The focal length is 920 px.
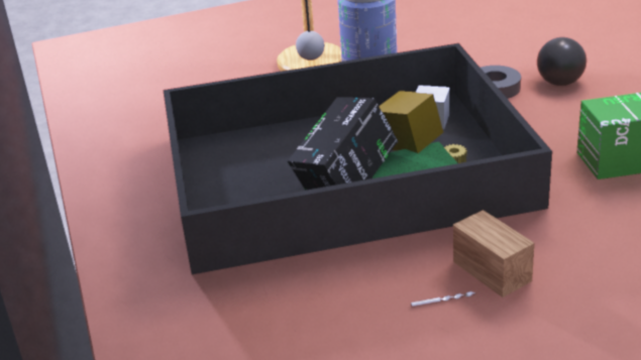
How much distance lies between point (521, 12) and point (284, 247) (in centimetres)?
72.1

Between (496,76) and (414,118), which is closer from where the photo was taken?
(414,118)

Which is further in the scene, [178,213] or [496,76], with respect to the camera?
[496,76]

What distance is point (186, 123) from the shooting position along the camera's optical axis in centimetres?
120.2

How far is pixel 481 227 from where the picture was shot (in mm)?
924

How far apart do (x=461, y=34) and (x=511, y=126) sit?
401mm

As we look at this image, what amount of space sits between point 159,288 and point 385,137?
0.305 m

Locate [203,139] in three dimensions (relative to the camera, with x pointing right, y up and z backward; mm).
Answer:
(-155, 53, -1207)

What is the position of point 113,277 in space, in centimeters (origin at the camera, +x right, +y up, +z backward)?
(-22.0, -10.4, -97.5)

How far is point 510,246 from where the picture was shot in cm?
89.4

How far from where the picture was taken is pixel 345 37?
125.0 centimetres

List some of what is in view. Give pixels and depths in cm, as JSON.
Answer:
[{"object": "block", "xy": [493, 253], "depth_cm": 89.0}, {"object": "ball", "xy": [310, 45], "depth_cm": 121.9}]

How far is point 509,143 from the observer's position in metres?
1.088

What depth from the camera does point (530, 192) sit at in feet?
3.302

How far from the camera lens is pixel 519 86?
1.254m

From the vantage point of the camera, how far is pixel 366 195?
96.3cm

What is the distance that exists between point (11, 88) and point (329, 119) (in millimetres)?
396
